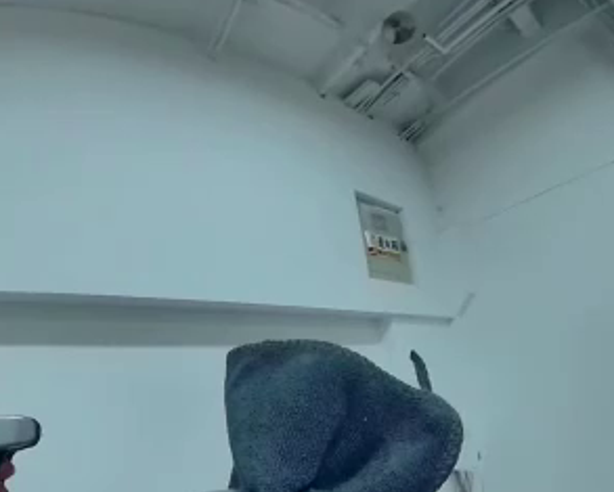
how far away is the surface at column 449, row 137 from the camera in this shot
Measure in m. Roughly 2.55m
How far is the surface at column 390, row 327 from where the picture was taken? Measure in m. Roughly 1.81m
Is the surface at column 332, row 325 in front of the surface at column 395, row 155, as seen from the camera? Yes
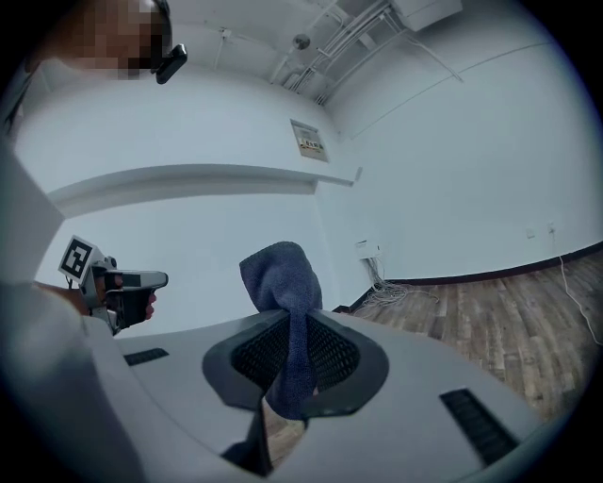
how far away is the surface at column 298, row 208 from the camera in this shot
Measure in m. Roughly 1.38m
How far is the surface at column 304, row 221 from where the picture was taken? Measure in m. Roughly 1.40m
Is the surface at column 307, row 112 in front of the cloth at pixel column 283, row 282, as seen from the camera? No
